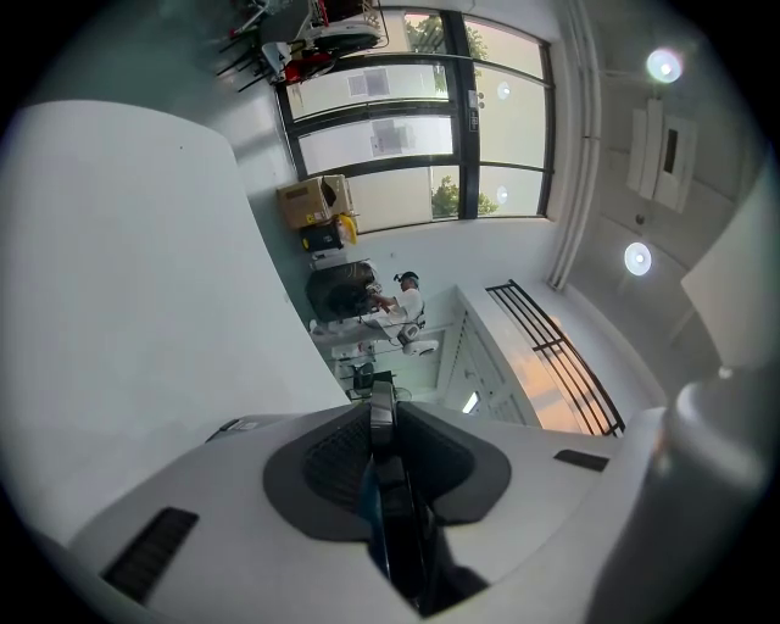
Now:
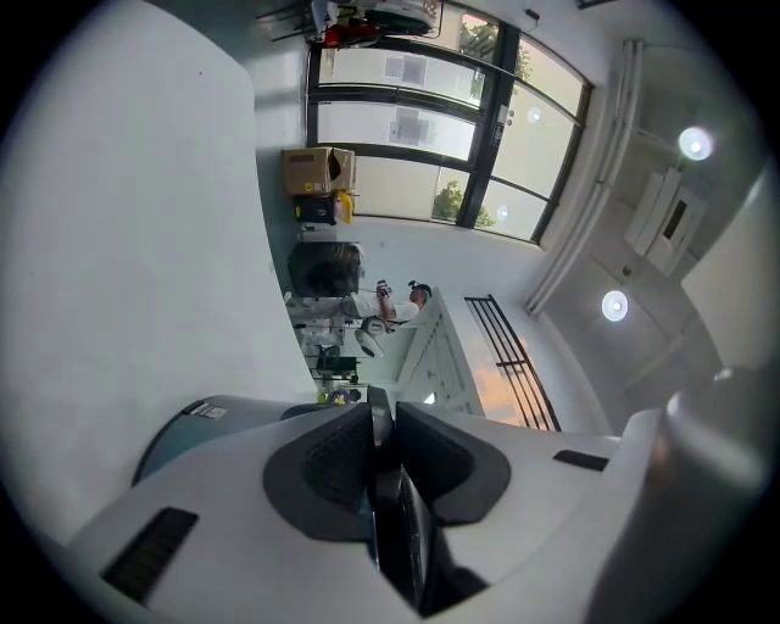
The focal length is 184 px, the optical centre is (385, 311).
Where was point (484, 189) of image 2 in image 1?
[477, 176]
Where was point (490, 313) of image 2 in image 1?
[515, 298]
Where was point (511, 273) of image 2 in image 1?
[526, 253]
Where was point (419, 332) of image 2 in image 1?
[448, 333]
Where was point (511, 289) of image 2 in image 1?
[530, 269]
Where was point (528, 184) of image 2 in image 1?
[519, 160]
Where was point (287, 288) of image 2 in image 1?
[309, 317]
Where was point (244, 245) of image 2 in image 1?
[258, 284]
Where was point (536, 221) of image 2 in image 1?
[538, 193]
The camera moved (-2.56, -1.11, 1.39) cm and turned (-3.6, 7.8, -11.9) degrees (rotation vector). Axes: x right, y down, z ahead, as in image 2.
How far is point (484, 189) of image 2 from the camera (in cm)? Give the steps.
In image 1: (477, 176)
Lens distortion: too large to triangulate
Estimated depth ≈ 237.4 cm
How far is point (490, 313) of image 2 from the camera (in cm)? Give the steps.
In image 1: (515, 298)
Lens distortion: too large to triangulate
Estimated depth ≈ 331.4 cm
